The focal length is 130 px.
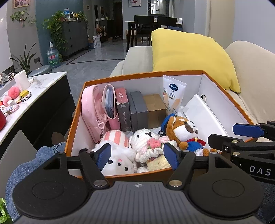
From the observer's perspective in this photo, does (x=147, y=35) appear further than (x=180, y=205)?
Yes

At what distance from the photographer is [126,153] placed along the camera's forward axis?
0.628 ft

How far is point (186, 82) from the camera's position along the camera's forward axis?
29.4cm

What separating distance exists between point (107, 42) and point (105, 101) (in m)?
4.046

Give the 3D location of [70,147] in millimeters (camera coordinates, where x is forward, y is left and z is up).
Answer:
(155, 92, -44)

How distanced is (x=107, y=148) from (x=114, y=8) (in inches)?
190.02

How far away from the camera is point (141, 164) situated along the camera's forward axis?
195 mm

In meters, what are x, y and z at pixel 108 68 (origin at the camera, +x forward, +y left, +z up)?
(1.709, 0.413, 0.661)

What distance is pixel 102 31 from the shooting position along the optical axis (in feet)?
11.060

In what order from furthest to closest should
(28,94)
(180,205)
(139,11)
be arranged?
(139,11)
(28,94)
(180,205)

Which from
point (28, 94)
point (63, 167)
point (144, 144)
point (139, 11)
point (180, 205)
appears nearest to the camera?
point (180, 205)

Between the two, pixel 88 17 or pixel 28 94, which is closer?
pixel 28 94

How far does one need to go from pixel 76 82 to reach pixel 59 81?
860 millimetres

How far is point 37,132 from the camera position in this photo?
0.500m

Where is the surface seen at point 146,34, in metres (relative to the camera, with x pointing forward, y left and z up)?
(2.277, -0.185, 1.664)

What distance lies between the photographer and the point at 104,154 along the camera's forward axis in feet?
0.343

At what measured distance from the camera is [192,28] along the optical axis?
144.2 cm

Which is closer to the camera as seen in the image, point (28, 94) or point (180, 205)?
point (180, 205)

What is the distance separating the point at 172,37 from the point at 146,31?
216.5 cm

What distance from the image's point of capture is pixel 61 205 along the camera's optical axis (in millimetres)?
38

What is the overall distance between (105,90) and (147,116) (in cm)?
9.9

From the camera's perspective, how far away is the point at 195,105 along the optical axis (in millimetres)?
289

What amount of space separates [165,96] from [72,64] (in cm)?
226.7
